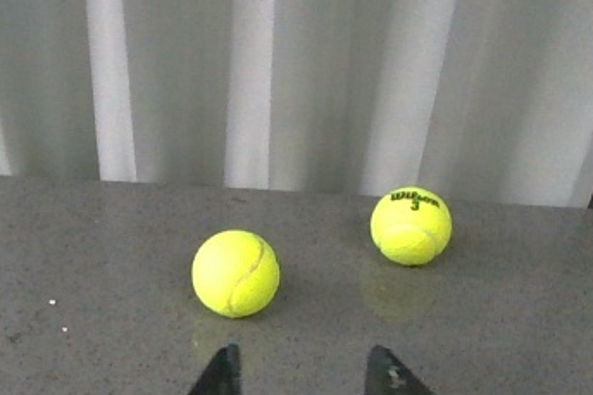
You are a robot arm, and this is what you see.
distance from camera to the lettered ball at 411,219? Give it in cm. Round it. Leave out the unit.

58

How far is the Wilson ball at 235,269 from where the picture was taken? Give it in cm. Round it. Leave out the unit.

51

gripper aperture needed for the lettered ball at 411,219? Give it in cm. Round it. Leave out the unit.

7

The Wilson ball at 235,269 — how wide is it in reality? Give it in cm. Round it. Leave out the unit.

7

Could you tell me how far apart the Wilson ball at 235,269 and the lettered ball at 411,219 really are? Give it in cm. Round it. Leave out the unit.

17

